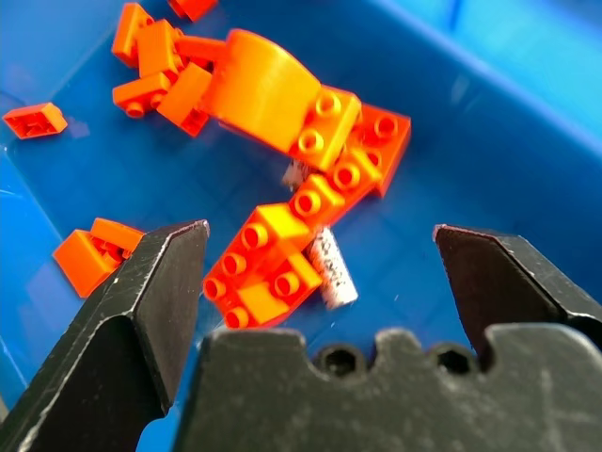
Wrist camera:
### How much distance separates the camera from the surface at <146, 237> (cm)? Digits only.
8

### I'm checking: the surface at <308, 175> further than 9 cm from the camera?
Yes.

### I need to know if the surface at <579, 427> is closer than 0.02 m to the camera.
No.

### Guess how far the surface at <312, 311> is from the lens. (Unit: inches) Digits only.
6

